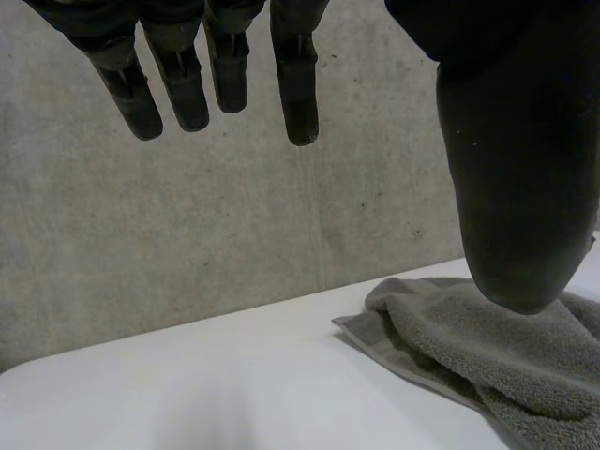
Query: Depth to pixel (55, 279), please. Give it in meters.
Result: 0.597 m
Query: How far is pixel (171, 126) from me, looking through this camera? Give it in meters.
Result: 0.600 m
Query: Estimate the distance from the camera to pixel (262, 407). Give it in meters.
Result: 0.431 m
Query: Of pixel (218, 374) and pixel (365, 425), which sits deeper in the scene?
Result: pixel (218, 374)
Query: Please compute the straight-line distance between pixel (218, 374) and pixel (299, 254). Give it in meters.
Result: 0.269 m
